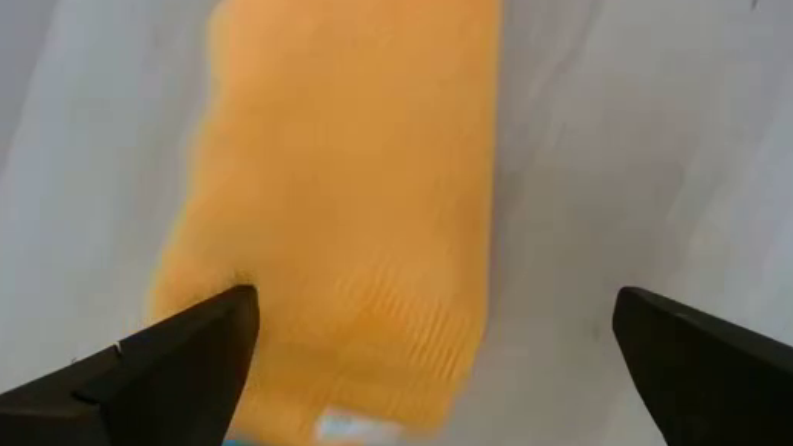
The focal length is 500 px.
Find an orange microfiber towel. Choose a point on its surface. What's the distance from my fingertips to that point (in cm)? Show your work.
Where the fingertips would meet: pixel (432, 317), depth ≈ 11.0 cm
Orange microfiber towel: pixel (336, 213), depth ≈ 12.5 cm
Ahead = object depth - fingertip depth = 12.5 - 11.0 = 1.5 cm
Right of the fingertips ≈ -2.2 cm
Down from the fingertips ≈ -2.4 cm
Total distance = sqrt(ahead^2 + right^2 + down^2) = sqrt(1.5^2 + (-2.2)^2 + (-2.4)^2) = 3.6 cm
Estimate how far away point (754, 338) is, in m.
0.078
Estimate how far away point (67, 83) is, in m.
0.139
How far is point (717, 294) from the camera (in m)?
0.128
